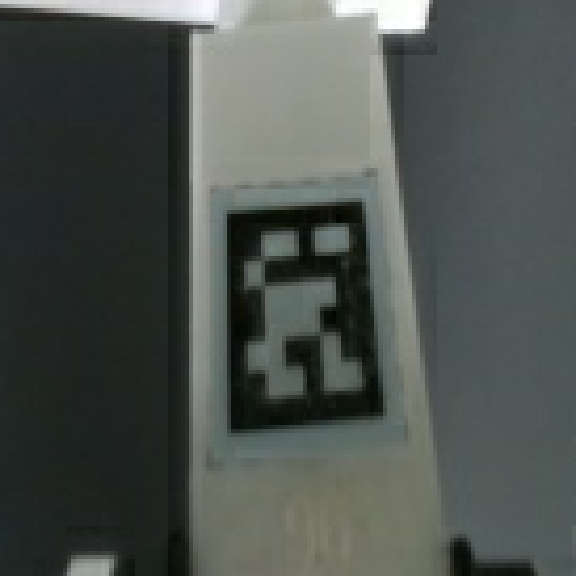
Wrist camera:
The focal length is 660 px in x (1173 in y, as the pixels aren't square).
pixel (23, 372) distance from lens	10.4 in
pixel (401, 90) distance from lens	9.0 in
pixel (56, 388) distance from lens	10.6 in
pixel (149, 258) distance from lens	9.7 in
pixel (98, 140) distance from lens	8.8 in
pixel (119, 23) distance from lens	8.2 in
